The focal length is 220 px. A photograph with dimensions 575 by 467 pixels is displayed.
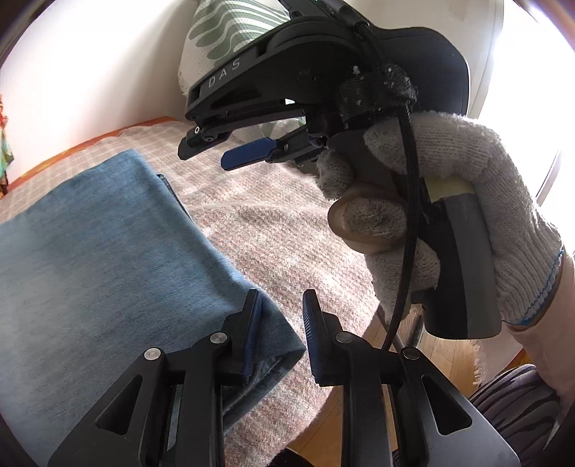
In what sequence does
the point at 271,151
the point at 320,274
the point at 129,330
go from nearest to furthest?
1. the point at 129,330
2. the point at 271,151
3. the point at 320,274

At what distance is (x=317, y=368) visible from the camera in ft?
0.22

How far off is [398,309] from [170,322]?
0.12m

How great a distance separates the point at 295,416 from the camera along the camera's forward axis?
0.354ft

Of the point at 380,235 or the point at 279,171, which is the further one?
the point at 279,171

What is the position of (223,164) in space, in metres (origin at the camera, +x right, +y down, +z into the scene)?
(-0.054, -0.066, 0.186)

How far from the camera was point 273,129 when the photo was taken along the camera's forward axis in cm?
36.6

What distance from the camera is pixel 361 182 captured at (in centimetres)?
8.6

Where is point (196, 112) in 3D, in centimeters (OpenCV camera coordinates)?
(-4.2, -6.1, 8.9)

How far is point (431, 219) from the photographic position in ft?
0.24

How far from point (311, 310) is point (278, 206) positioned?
0.17m

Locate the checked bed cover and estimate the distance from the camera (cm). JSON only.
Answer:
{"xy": [273, 230], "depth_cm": 22.9}

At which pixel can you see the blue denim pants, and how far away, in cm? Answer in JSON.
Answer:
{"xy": [93, 259], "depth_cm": 11.6}

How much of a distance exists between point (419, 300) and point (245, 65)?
0.12 metres

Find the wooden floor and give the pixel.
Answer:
(431, 345)

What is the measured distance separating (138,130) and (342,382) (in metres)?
0.54

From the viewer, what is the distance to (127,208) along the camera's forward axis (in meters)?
0.15

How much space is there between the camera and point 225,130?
11.7cm

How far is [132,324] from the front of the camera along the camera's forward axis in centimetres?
10.0

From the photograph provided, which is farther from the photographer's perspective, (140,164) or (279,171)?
(279,171)
